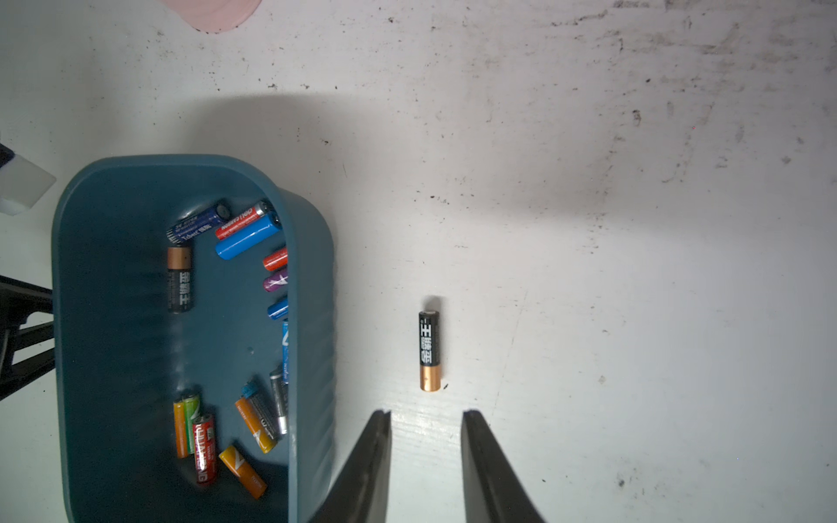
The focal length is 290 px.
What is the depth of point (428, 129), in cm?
19.5
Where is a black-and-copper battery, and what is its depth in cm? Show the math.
Position in the image: (428, 318)
Edges: (429, 310), (430, 391)
Size in pixels = sqrt((430 - 429)^2 + (391 - 310)^2) = 81 px
Physical size ≈ 5.0 cm
Depth = focal length * physical size / size in pixels = 290 * 5.0 / 81 = 17.9 cm
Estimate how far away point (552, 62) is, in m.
0.180
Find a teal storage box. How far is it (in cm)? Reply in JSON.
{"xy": [132, 353], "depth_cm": 21.1}
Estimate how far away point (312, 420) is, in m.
0.172
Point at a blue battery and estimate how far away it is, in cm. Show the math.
Position in the image: (210, 216)
Edges: (168, 238), (228, 209)
Size in pixels = sqrt((228 - 168)^2 + (238 - 209)^2) = 67 px
Physical size ≈ 5.0 cm
Depth = focal length * physical size / size in pixels = 290 * 5.0 / 67 = 21.6 cm
